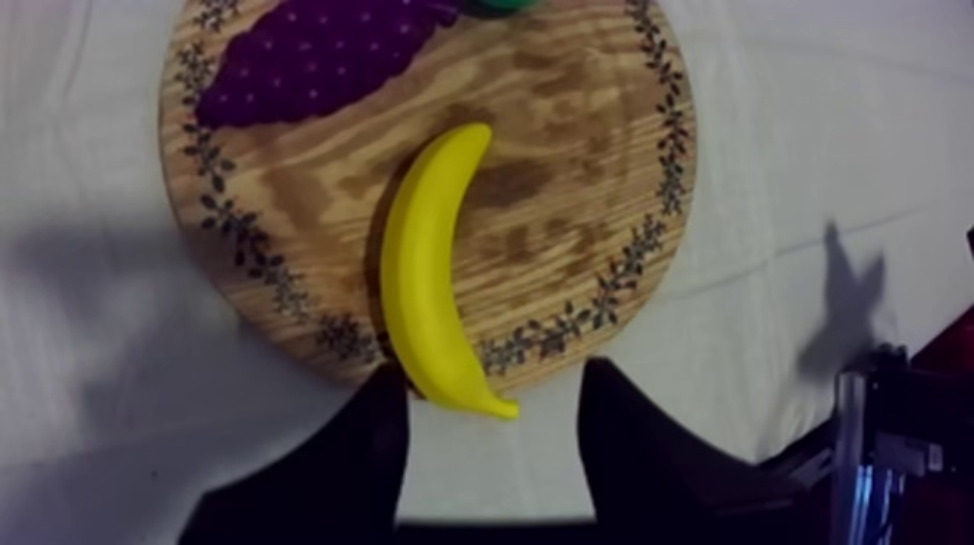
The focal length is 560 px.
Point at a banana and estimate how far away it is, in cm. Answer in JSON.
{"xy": [428, 276], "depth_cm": 26.4}
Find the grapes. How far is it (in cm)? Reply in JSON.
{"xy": [312, 60], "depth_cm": 23.3}
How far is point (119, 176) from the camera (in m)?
0.245
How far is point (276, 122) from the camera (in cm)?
27.0
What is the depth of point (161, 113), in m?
0.243
